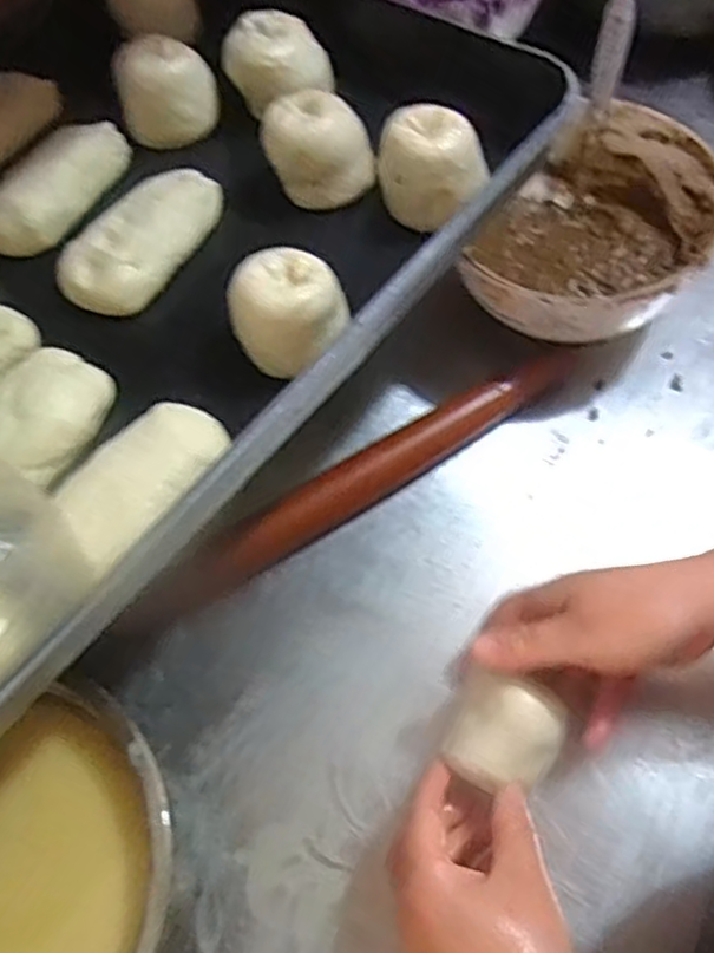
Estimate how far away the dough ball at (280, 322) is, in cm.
41.5
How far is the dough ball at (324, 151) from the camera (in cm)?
46.8
